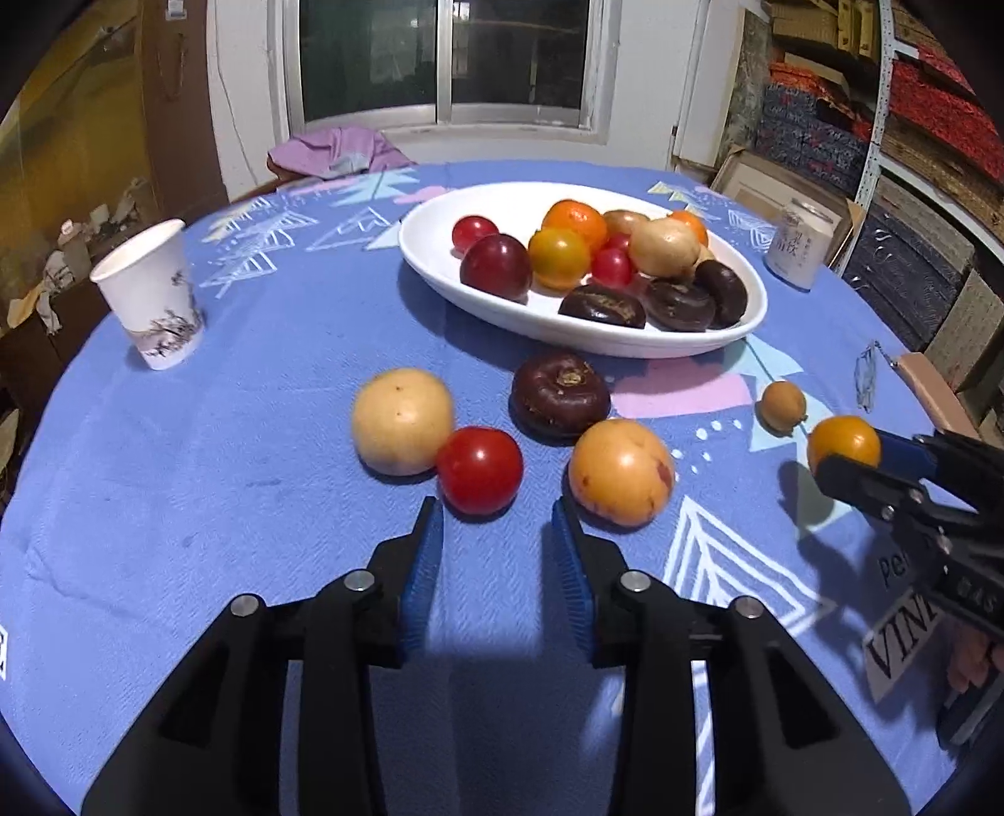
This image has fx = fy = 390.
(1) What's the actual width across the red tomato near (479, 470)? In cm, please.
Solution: 3.0 cm
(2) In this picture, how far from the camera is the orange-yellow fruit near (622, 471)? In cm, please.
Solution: 12.2 cm
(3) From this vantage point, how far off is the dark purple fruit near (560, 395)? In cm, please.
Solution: 15.0 cm
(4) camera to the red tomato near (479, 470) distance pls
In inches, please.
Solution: 4.9 in
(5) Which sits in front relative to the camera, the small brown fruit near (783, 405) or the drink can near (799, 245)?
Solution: the small brown fruit
